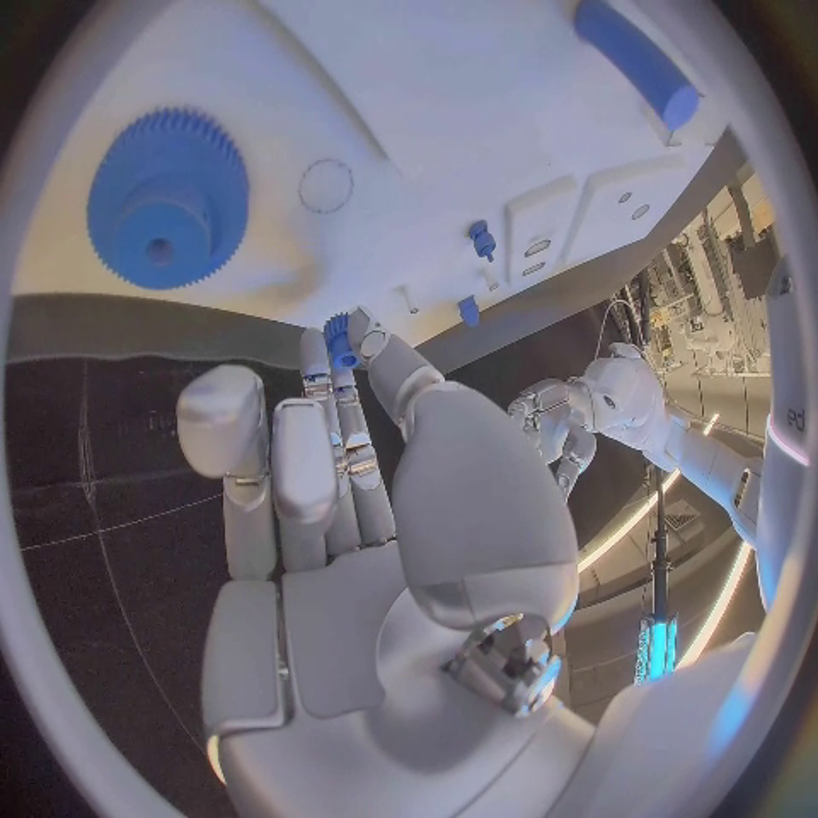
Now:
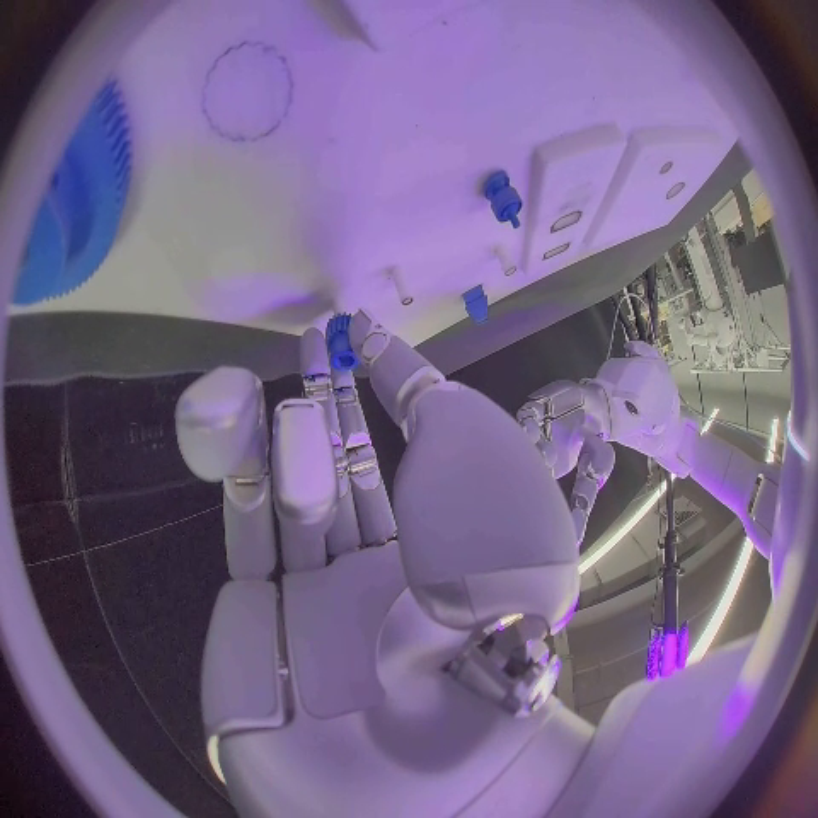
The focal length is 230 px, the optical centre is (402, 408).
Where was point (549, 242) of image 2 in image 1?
[526, 263]
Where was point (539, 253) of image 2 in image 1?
[518, 271]
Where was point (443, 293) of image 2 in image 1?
[441, 303]
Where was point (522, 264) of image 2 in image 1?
[506, 279]
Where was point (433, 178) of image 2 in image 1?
[433, 229]
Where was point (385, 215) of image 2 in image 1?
[400, 252]
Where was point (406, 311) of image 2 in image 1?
[412, 318]
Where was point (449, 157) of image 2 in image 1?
[444, 216]
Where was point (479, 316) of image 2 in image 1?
[472, 321]
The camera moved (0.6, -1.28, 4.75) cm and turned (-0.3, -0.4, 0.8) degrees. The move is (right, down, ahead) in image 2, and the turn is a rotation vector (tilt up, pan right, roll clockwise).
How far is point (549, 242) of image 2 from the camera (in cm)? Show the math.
Same point in image 1: (526, 263)
Lens distortion: too large to triangulate
Depth ≈ 13.3 cm
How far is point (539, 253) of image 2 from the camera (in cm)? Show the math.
Same point in image 1: (518, 271)
Lens distortion: too large to triangulate
Depth ≈ 14.5 cm
